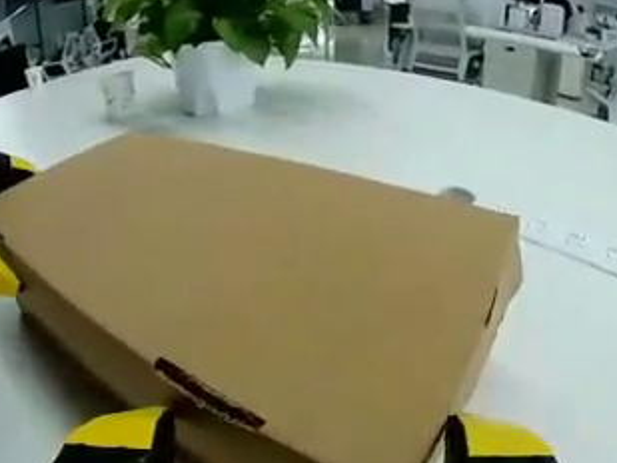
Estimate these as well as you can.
- distance camera to the spot at column 420, row 358: 11.5 centimeters
- farthest of the spot at column 570, row 310 and the spot at column 216, row 302: the spot at column 570, row 310
- the spot at column 404, row 336 camera distance: 12.3 centimeters
- the spot at column 270, row 178 farther than the spot at column 222, row 228 by: 3.9 centimeters
- the spot at column 196, row 172 depth estimate: 23.2 centimeters
- straight-line distance the spot at column 222, row 228 to the spot at column 404, row 336: 9.3 centimeters
